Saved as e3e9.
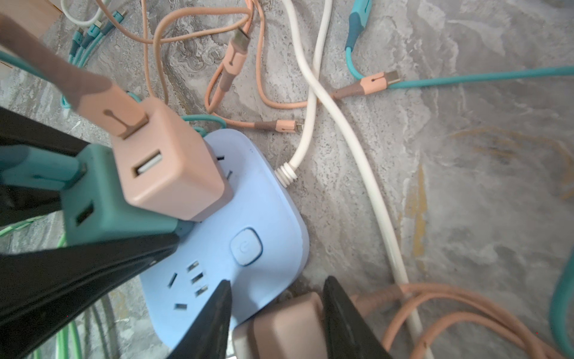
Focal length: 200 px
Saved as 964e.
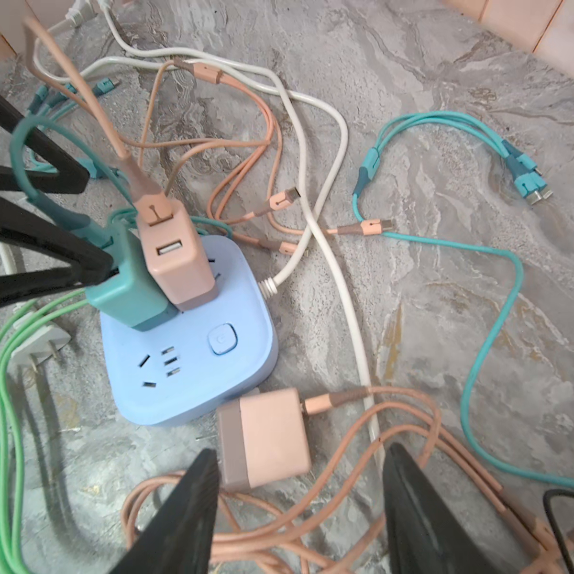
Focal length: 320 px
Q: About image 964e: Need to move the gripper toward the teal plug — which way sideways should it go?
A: left
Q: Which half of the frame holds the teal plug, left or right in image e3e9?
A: left
